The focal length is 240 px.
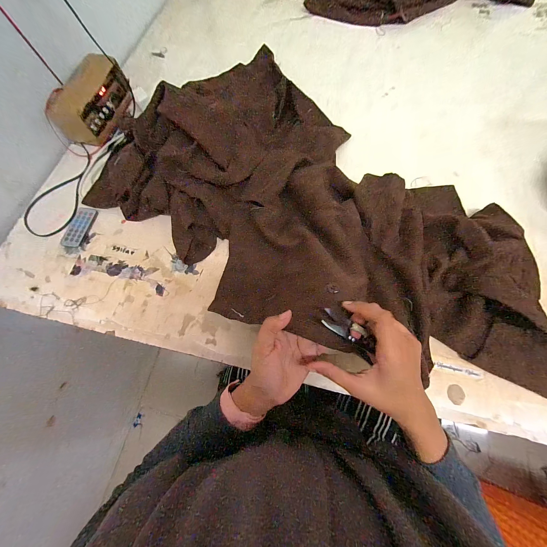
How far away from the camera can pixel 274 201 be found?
1.314 feet

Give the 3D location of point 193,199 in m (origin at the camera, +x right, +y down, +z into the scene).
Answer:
(-0.146, -0.134, 0.425)

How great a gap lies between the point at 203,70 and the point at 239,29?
7.84 inches

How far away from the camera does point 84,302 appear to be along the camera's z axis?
16.28 inches

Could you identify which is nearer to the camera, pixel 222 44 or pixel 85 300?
pixel 85 300

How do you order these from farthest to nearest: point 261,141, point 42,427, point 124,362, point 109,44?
point 124,362, point 42,427, point 109,44, point 261,141

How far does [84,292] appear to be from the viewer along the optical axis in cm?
41.9

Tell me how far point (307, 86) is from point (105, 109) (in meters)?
0.46

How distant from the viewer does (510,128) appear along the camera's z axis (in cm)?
50.1

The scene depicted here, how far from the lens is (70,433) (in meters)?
0.75

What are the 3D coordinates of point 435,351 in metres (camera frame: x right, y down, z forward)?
(0.250, 0.120, 0.363)

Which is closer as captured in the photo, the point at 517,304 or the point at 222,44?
the point at 517,304

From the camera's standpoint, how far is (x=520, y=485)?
922 mm

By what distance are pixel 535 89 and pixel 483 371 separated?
65.6cm

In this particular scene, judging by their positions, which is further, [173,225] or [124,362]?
[124,362]

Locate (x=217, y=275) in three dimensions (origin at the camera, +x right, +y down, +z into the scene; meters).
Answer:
(-0.100, 0.004, 0.421)

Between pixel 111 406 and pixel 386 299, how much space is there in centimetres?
105.8

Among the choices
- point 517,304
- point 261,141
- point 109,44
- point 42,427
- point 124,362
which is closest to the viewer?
point 517,304

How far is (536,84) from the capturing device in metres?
0.54

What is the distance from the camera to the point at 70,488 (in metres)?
0.77

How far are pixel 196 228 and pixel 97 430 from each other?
0.91m

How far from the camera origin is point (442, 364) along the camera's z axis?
0.36m

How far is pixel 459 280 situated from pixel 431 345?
0.360 feet
